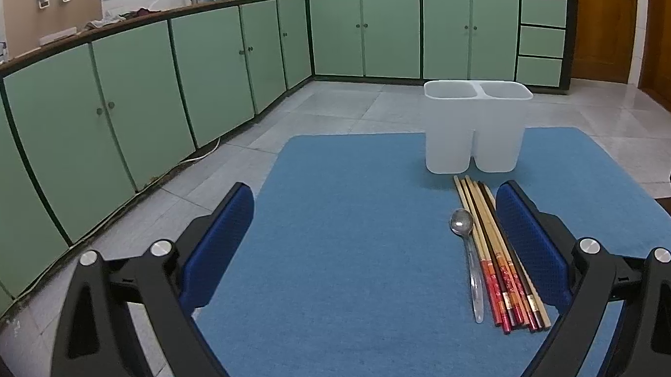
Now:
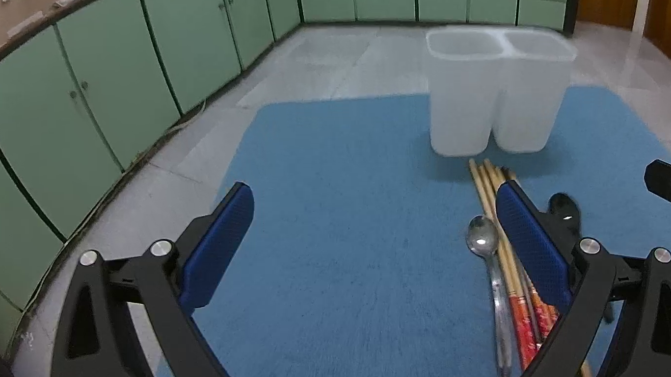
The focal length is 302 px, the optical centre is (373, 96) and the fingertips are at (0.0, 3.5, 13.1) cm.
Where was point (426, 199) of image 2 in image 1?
[418, 199]
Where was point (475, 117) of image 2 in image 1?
[459, 145]
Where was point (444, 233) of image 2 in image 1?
[431, 220]
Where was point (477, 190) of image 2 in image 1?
[459, 194]
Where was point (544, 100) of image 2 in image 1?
[510, 132]
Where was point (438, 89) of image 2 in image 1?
[430, 126]
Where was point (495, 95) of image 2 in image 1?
[472, 129]
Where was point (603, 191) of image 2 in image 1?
[557, 198]
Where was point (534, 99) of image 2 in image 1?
[501, 132]
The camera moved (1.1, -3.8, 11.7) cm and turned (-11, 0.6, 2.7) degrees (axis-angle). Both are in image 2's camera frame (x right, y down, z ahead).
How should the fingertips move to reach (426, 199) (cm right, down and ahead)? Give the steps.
Match in image 1: (418, 199)
Lens distortion: small
Corrected for the turn = (418, 199) rotated by (11, -0.6, -2.7) degrees = (416, 135)
Parallax in y = 135 - 199 = -64 px
Pixels from centre = 135 - 96 = 39 px
Depth = (focal length * move down - pixels from centre * move ahead) / parallax = (302 * (-3.8) - 39 * 11.7) / (-64) = (-1147.6 - 456.3) / (-64) = -1603.9 / (-64) = 25.1 cm
Right of the camera ≈ 4.7 cm
Down from the camera ≈ 9.0 cm
Offset = (right, down, depth) - fingertips = (4.7, 9.0, 25.1) - (0.0, 3.5, 13.1) = (4.7, 5.5, 12.0) cm
If I closed now, would that point be between the fingertips? no
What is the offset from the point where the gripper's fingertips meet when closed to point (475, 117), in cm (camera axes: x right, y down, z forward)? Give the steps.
Match in image 1: (459, 145)
Lens distortion: small
Corrected for the turn = (459, 145) rotated by (11, -0.6, -2.7) degrees = (455, 83)
Parallax in y = 83 - 117 = -34 px
Pixels from centre = 83 - 96 = -13 px
Depth = (focal length * move down - pixels from centre * move ahead) / parallax = (302 * (-3.8) - (-13) * 11.7) / (-34) = (-1147.6 - (-152.1)) / (-34) = -995.5 / (-34) = 29.3 cm
Right of the camera ≈ 10.4 cm
Down from the camera ≈ 2.1 cm
Offset = (right, down, depth) - fingertips = (10.4, 2.1, 29.3) - (0.0, 3.5, 13.1) = (10.4, -1.4, 16.2) cm
If I closed now, would that point be between the fingertips? no
